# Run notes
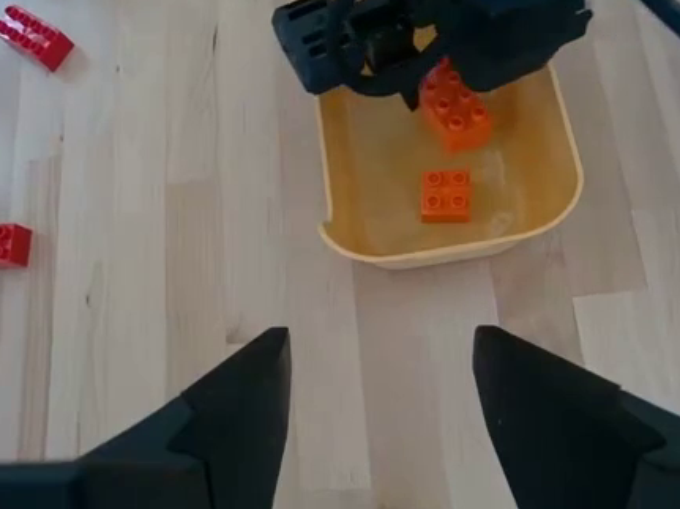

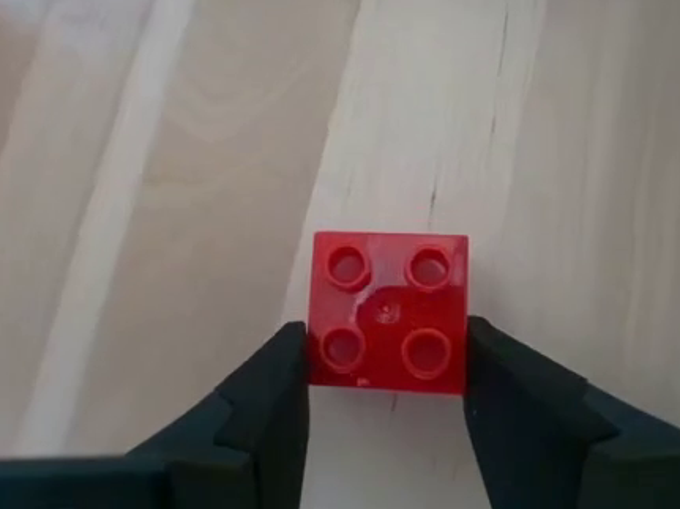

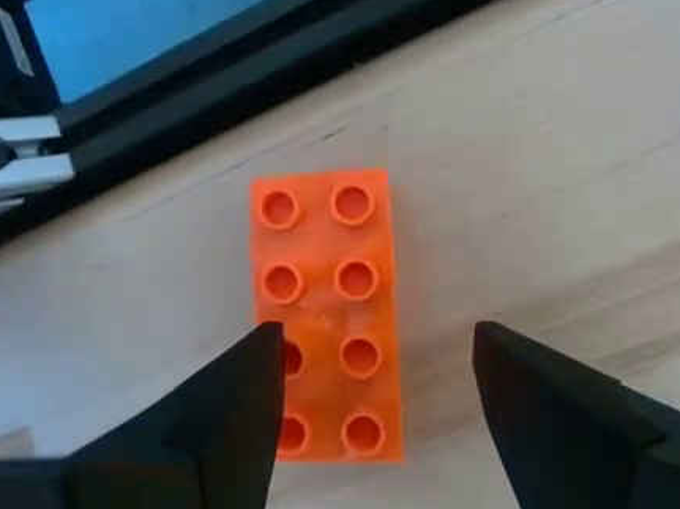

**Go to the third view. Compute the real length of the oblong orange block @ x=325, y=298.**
Somewhere around 6.1 cm.

